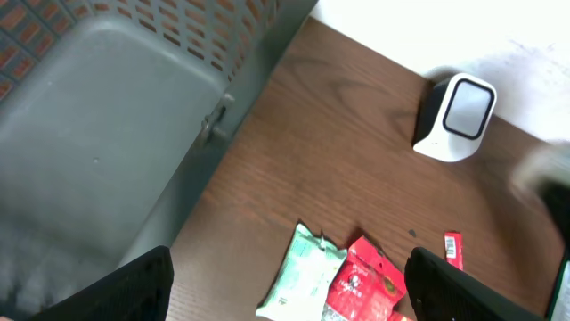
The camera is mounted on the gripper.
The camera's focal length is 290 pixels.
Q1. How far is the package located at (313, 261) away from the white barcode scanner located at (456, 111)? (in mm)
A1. 314 mm

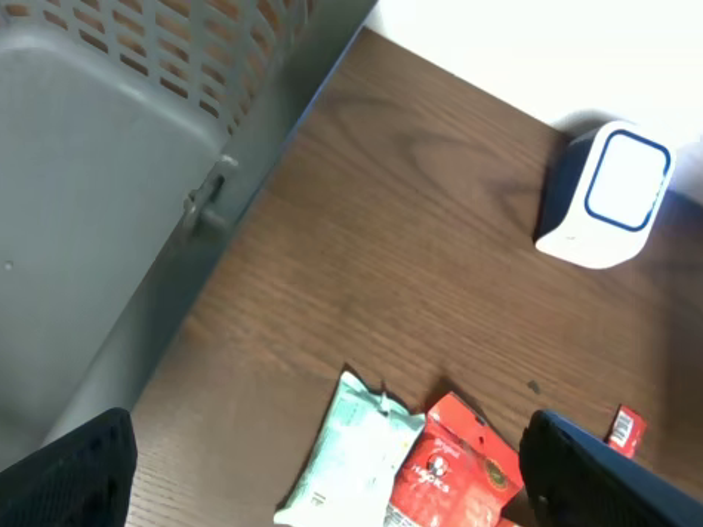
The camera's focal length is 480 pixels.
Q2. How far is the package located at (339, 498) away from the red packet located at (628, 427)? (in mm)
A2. 315 mm

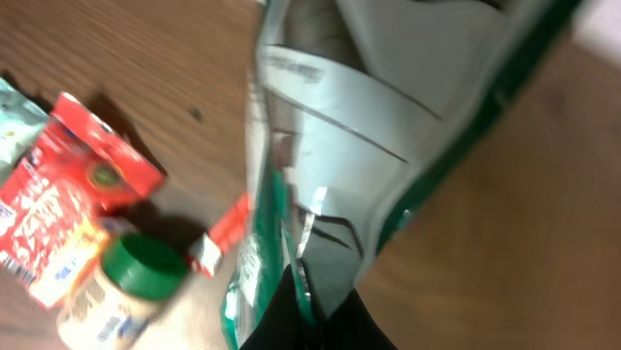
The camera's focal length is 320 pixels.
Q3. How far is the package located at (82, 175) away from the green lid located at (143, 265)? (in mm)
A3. 103 mm

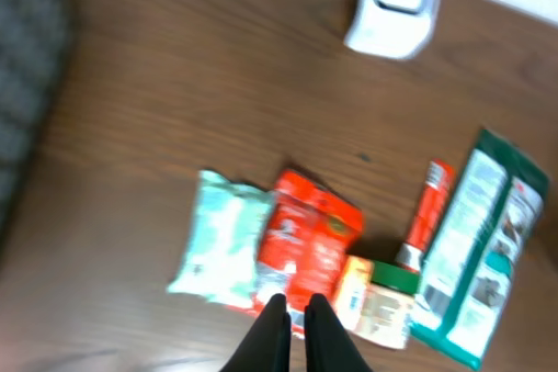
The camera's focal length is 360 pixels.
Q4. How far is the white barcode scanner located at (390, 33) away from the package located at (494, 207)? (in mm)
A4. 269 mm

